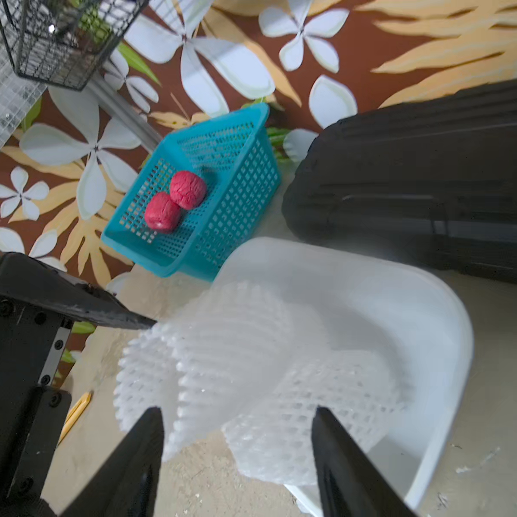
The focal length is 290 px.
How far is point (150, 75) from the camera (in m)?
0.517
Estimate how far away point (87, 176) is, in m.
0.652
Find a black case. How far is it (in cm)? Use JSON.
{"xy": [485, 182], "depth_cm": 20.1}
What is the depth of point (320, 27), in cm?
29.5
